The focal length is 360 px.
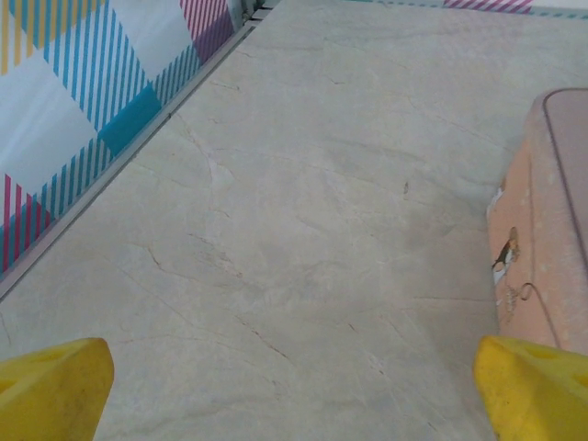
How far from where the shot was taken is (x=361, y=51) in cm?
36.0

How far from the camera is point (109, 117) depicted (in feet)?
1.23

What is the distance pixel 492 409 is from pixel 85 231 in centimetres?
27.7

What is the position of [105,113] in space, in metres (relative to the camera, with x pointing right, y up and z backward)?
(-0.188, 0.111, -0.367)

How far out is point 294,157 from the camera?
28.6 cm

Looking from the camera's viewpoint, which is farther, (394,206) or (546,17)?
(546,17)

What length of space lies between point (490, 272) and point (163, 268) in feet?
0.67

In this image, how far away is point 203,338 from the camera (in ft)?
0.69

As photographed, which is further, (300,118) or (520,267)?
(300,118)

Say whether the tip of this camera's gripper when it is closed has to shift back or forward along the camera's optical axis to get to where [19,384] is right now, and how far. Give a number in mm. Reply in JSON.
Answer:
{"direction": "back", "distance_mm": 25}

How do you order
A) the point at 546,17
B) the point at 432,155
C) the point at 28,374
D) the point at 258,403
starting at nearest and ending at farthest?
the point at 28,374, the point at 258,403, the point at 432,155, the point at 546,17

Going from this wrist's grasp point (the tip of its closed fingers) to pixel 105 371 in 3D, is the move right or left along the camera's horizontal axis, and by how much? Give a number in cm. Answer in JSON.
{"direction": "left", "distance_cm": 4.8}

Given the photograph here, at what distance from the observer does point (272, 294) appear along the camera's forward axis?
0.22 m

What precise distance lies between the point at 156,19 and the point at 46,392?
0.42m

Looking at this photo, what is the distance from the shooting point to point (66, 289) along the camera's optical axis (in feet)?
0.80

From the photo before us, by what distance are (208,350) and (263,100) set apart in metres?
0.23

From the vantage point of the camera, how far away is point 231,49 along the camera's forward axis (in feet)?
1.42

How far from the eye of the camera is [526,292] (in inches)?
6.22

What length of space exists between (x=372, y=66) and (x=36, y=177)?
1.073 ft

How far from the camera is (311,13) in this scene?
0.42 meters

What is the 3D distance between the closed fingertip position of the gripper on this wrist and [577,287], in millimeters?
97

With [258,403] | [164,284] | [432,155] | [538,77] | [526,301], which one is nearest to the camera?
[526,301]

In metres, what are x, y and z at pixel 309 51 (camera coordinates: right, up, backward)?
(0.021, 0.177, -0.374)

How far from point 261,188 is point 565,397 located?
0.23 metres

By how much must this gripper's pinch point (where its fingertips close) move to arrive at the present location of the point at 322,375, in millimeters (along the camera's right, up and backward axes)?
(17, -46, -97)

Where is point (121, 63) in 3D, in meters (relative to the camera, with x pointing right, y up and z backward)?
(-0.172, 0.162, -0.368)

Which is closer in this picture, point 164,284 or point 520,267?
point 520,267
